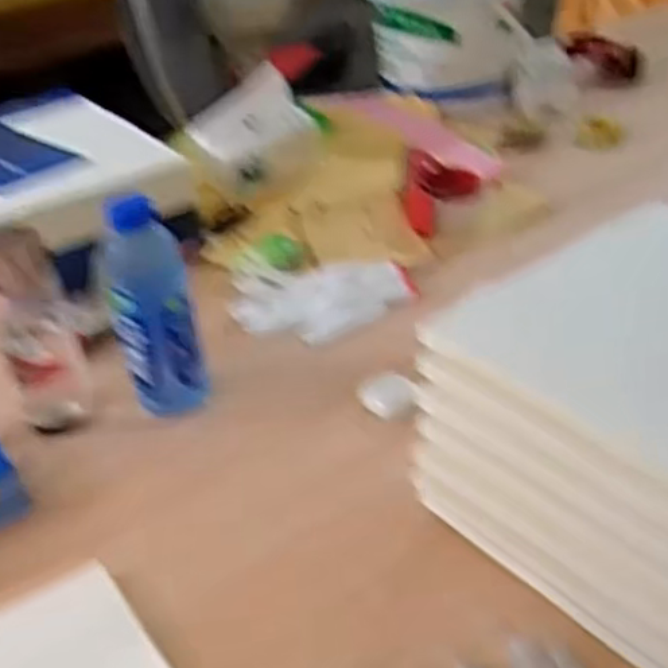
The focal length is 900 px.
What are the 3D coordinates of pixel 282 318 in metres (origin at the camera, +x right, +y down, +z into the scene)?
(-0.053, -0.016, 0.938)

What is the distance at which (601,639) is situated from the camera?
563 millimetres

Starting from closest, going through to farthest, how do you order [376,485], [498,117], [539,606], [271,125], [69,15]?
[539,606], [376,485], [271,125], [498,117], [69,15]

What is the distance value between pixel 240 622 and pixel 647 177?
0.932 m

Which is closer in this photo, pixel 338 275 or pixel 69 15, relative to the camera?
pixel 338 275

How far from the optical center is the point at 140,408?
0.854 metres

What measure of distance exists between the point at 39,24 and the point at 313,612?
2.317 meters

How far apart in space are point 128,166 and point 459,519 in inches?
25.04

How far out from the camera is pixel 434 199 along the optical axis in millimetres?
1089

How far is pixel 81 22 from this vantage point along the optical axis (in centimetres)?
255.3

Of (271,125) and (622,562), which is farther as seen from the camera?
(271,125)

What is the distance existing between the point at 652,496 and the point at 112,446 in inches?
19.82

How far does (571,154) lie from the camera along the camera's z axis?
138.0cm

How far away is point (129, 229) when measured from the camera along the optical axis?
0.757 metres

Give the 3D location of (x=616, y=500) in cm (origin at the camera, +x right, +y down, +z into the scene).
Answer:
(16.4, 9.6, 51.2)

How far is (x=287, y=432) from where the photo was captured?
0.805 metres

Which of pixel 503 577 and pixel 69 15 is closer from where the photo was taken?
pixel 503 577

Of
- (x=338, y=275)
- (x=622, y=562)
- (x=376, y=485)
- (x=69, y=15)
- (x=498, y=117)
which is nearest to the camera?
(x=622, y=562)

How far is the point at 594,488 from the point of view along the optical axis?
1.717ft

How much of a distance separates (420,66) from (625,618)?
1056 mm

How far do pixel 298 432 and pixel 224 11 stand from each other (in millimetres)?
873

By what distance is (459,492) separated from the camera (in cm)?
62.8

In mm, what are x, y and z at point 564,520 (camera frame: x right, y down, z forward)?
(144, 117, 552)
